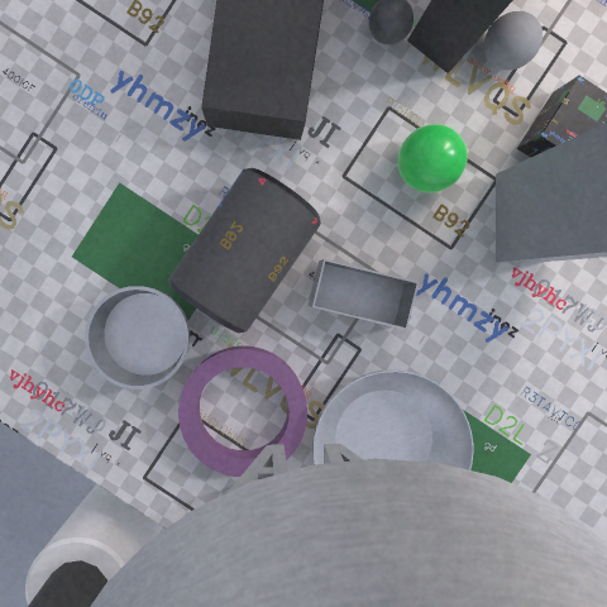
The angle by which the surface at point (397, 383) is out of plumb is 50 degrees.
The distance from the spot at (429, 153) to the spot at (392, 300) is 4.9 inches.
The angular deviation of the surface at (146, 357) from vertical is 90 degrees.
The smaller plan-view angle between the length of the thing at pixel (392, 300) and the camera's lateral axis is 14 degrees.
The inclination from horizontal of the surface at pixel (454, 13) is 90 degrees.
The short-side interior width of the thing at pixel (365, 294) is 1.4 inches.
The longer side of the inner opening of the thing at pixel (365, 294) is 2.9 inches.
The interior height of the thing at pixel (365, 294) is 1.5 inches.
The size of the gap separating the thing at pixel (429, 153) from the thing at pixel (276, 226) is 3.0 inches.
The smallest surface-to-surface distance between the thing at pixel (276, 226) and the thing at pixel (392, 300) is 0.7 inches.
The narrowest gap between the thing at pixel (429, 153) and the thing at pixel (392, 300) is 2.8 inches.
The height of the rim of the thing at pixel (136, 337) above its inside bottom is 1.3 inches.
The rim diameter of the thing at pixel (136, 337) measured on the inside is 3.0 inches.
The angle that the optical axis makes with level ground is 85 degrees.
